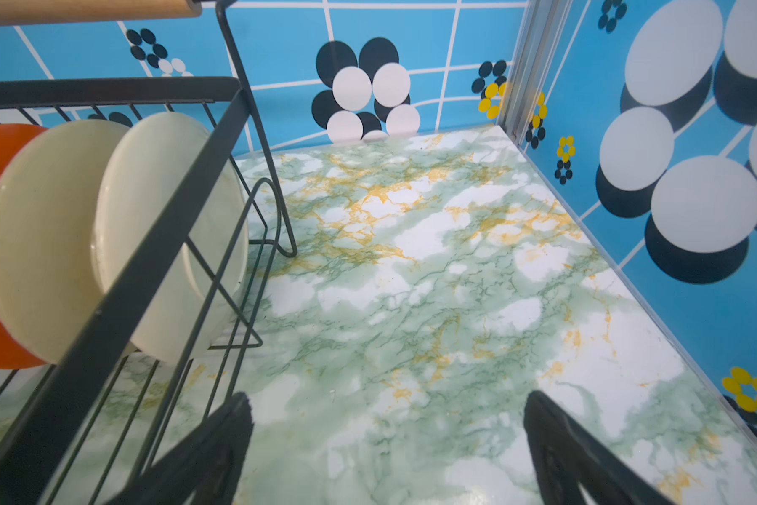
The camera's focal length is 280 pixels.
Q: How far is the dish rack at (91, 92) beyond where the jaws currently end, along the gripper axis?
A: Approximately 148 millimeters.
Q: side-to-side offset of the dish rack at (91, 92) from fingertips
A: Roughly 192 millimeters to the left.
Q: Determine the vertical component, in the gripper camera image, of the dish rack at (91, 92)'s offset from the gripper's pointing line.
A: 88 millimeters up relative to the gripper axis.
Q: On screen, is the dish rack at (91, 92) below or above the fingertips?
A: In the picture, the dish rack at (91, 92) is above the fingertips.
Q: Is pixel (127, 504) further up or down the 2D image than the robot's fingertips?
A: In the 2D image, pixel (127, 504) appears further down.
